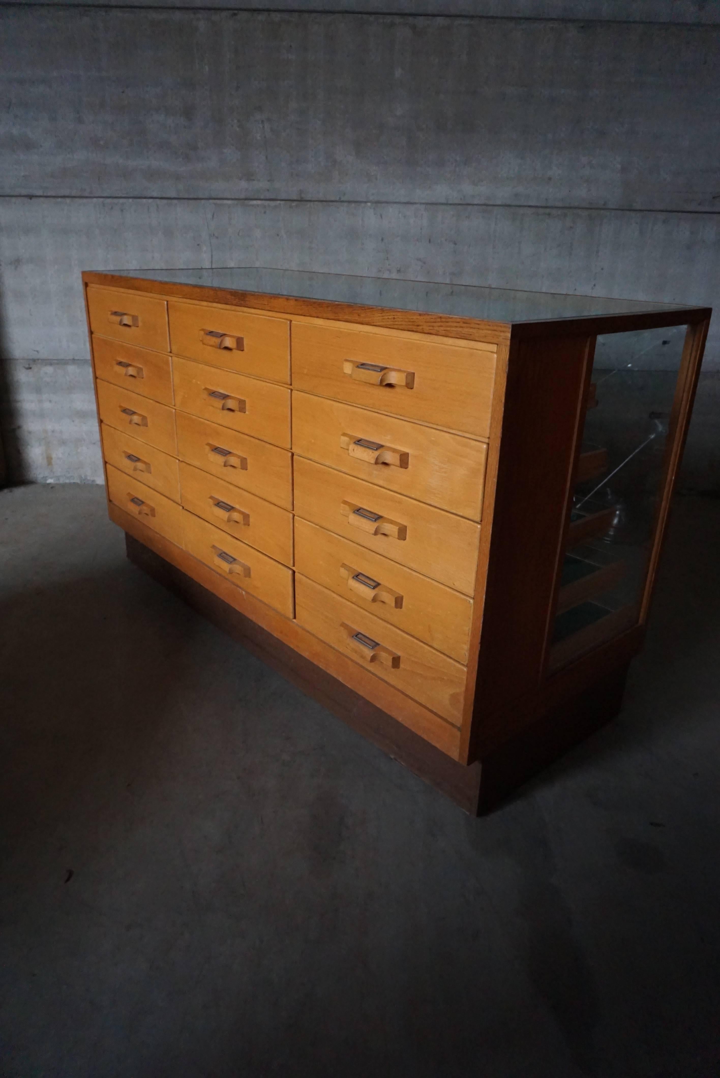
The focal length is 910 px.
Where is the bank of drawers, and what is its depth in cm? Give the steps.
Pixel: (308, 470)
Edge pixels: (88, 299), (470, 599)
Span in the image = sqrt((470 - 88)**2 + (599 - 299)**2) = 486 px
Physical span ~ 118.0 cm
Depth = focal length * physical span / span in the image = 910 * 118.0 / 486 = 220.9 cm
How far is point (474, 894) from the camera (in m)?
1.919
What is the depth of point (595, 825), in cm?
211.1
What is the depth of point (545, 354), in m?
1.753
